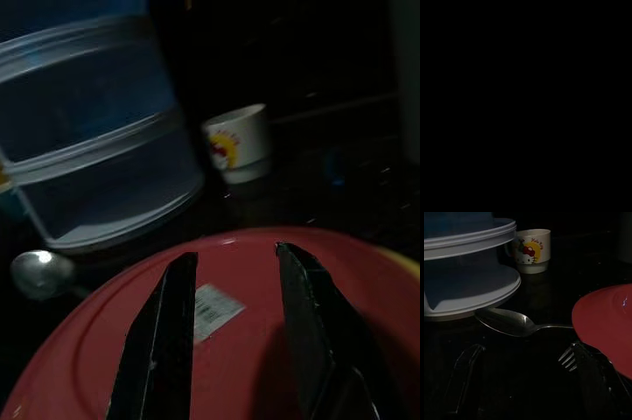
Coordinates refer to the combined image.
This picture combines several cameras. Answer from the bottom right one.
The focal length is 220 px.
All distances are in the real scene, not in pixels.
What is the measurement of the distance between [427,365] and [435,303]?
0.13 m

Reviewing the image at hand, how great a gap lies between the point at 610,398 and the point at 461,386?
49 millimetres

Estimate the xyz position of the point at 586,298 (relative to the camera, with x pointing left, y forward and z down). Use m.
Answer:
(-0.074, 0.288, -0.023)

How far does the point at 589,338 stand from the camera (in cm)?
21.5

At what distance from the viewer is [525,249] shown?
0.44 metres

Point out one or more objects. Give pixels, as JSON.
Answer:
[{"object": "fork", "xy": [571, 356]}]

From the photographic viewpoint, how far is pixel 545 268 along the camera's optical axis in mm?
477

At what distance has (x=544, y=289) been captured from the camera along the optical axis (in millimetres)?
396

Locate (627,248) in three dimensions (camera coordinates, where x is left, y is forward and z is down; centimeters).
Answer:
(-20.8, 47.3, -14.3)

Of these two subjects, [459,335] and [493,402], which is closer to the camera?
[493,402]

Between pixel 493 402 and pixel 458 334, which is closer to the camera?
pixel 493 402

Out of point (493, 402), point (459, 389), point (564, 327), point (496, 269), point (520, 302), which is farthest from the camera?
point (496, 269)

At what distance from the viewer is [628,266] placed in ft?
1.57

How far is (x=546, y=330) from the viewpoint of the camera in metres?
0.24

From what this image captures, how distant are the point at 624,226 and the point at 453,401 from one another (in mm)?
500

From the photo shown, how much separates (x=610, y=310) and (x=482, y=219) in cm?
31.8

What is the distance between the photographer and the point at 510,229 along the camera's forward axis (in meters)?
0.34

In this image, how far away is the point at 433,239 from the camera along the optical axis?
10.42 inches
